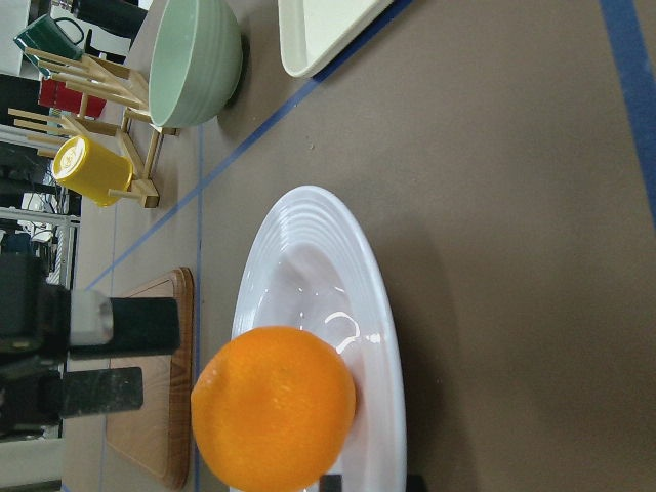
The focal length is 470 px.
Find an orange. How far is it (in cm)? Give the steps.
Location: (274, 397)
Edge pixels: (192, 408), (354, 408)
Size in the image = 354 - 192 = 162 px
Physical size ≈ 7.2 cm
Depth = focal length * physical size / size in the image = 470 * 7.2 / 162 = 20.9 cm
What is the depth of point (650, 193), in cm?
15.2
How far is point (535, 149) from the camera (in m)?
0.187
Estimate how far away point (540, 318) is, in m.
0.178
